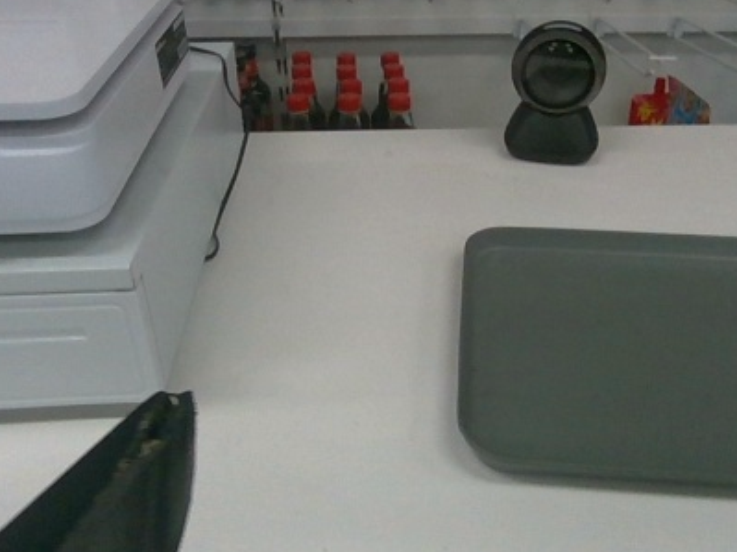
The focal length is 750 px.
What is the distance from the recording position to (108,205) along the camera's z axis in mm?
401

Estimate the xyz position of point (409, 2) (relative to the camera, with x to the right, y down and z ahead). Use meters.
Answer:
(0.064, -0.430, 1.152)

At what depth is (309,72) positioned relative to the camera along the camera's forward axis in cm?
109.6

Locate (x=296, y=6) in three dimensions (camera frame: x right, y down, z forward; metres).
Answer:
(-0.111, -0.421, 1.152)

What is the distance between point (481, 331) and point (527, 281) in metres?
0.073

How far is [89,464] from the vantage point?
85 mm

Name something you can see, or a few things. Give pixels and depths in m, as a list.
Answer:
- drawer (4, 353): 0.414 m

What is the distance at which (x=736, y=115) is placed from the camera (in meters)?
1.269

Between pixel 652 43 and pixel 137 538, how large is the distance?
50.37 inches

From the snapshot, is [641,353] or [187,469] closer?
[187,469]

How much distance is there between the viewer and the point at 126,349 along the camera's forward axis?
1.366 feet

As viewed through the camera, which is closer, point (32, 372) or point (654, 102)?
point (32, 372)

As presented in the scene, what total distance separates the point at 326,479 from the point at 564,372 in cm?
16.6

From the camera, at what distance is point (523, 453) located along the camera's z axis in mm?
412

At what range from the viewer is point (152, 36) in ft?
1.665

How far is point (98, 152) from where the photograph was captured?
0.390 meters

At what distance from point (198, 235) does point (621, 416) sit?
319 mm

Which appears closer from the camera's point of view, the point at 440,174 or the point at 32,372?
the point at 32,372
